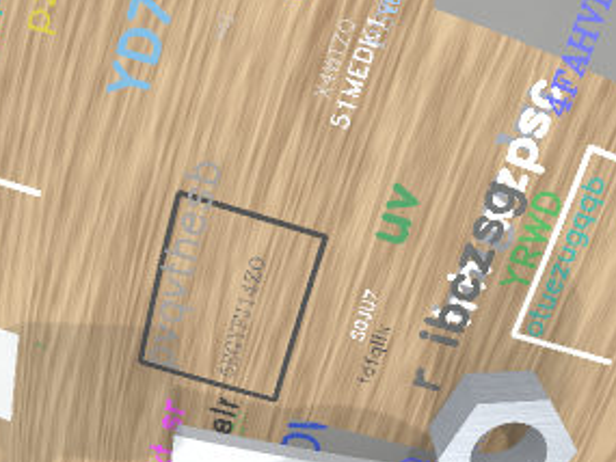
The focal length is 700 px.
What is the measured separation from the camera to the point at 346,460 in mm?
182

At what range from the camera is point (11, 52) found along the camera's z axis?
0.159m

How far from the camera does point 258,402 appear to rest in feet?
0.594

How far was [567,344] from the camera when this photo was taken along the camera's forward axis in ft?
0.571

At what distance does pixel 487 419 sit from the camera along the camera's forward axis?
0.162m

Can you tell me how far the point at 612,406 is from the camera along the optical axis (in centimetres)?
17.9

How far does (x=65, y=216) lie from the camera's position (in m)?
0.169

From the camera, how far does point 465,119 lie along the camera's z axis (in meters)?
0.160

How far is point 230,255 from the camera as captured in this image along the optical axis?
0.559 feet
